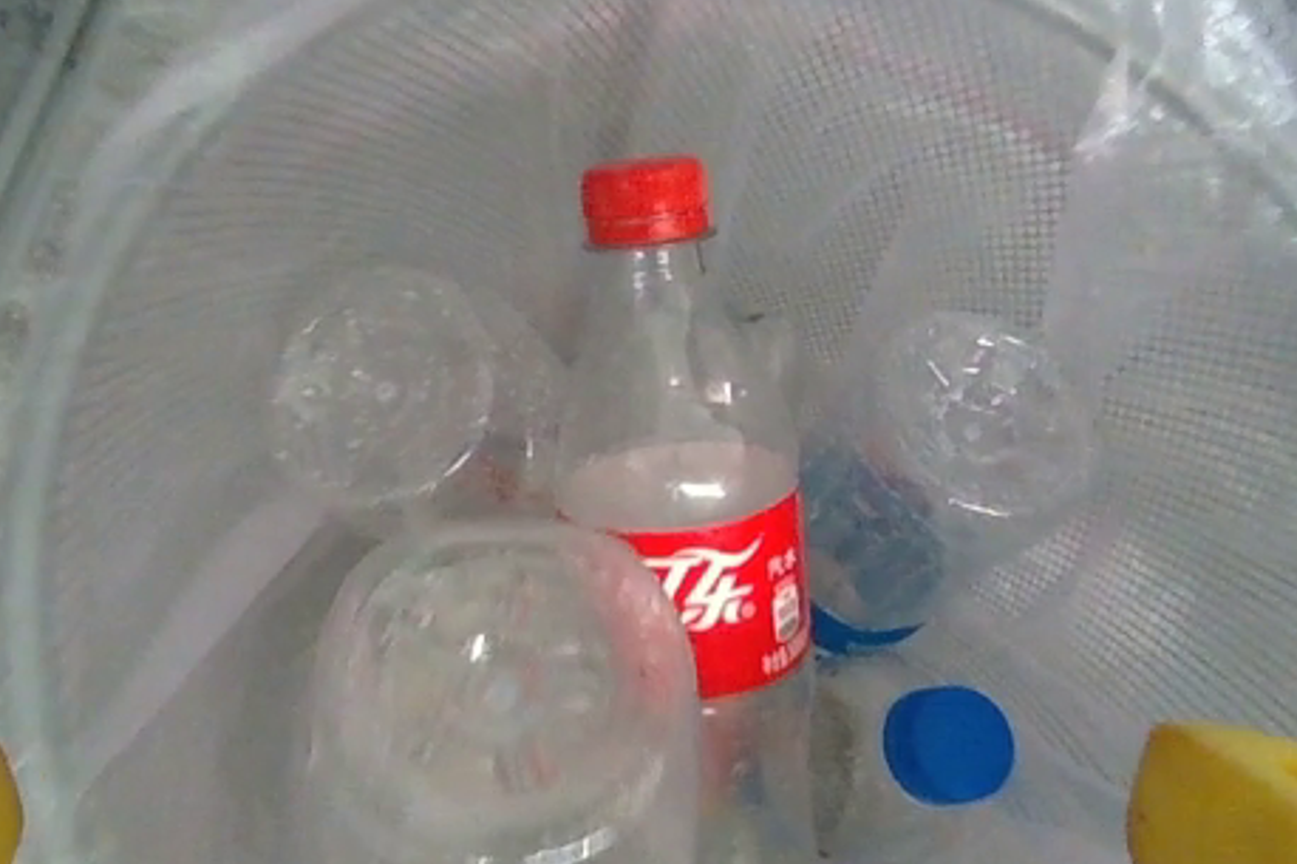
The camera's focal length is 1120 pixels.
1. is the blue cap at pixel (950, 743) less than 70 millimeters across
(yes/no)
yes
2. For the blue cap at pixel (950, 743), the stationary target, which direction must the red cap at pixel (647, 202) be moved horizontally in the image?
right
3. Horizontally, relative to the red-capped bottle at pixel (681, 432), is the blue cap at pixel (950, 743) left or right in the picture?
right
